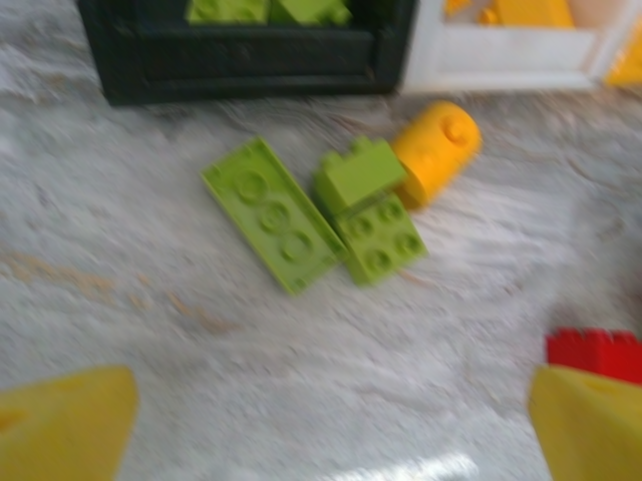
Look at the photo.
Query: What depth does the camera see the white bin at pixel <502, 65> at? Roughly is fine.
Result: ~185mm
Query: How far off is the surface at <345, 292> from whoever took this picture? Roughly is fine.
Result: ~183mm
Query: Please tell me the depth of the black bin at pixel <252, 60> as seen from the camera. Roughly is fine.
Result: ~152mm
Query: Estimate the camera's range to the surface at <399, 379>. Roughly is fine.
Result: ~182mm
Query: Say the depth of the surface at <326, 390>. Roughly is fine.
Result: ~173mm
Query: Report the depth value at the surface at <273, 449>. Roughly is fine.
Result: ~163mm
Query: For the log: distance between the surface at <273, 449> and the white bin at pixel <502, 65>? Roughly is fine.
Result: ~202mm
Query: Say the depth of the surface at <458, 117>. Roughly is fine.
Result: ~181mm
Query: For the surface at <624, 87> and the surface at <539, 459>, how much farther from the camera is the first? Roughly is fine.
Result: ~64mm
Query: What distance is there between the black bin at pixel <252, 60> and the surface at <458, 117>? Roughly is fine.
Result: ~96mm
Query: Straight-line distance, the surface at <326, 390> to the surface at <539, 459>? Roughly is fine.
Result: ~116mm
